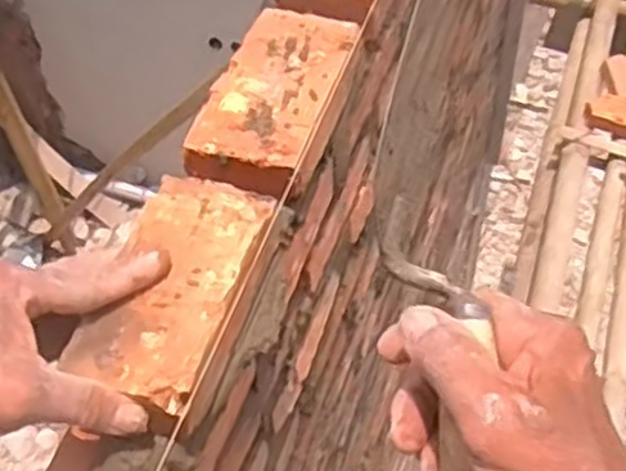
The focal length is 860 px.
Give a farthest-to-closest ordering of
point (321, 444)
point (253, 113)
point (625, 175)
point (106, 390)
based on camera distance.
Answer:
1. point (625, 175)
2. point (321, 444)
3. point (253, 113)
4. point (106, 390)

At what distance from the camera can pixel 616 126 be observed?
1.740m

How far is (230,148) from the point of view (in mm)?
528

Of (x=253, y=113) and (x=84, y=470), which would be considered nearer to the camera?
(x=84, y=470)

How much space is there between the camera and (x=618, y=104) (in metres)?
1.768

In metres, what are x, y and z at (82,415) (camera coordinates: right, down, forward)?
(-0.111, 0.086, 0.416)

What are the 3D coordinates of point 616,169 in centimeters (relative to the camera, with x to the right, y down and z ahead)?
(59.8, -13.1, 169.1)

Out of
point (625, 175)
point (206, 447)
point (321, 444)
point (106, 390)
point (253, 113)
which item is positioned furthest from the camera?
point (625, 175)

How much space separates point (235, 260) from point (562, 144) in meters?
1.401

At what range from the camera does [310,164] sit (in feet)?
1.768

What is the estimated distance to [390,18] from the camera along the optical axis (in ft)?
2.305

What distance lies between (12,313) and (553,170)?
1466 mm

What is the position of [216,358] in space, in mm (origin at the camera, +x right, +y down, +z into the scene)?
(-51, 65, 457)

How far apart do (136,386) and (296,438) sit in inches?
11.50

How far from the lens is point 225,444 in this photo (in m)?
0.518

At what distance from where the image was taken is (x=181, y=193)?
0.508 m

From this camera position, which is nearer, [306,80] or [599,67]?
[306,80]

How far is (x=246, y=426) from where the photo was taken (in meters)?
0.554

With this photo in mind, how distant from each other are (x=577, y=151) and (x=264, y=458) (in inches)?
49.72

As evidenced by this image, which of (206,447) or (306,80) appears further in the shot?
(306,80)

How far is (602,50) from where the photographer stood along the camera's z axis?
6.137ft

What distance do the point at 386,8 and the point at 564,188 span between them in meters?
1.074

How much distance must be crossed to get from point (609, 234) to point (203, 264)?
50.05 inches
